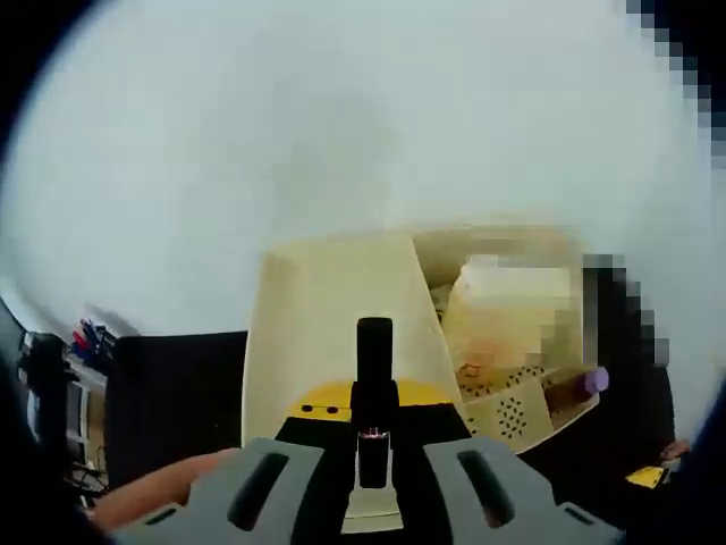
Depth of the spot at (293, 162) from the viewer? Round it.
6 inches
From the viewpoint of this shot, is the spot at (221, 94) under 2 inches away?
no
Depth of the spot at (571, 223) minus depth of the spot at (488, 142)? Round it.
3 inches
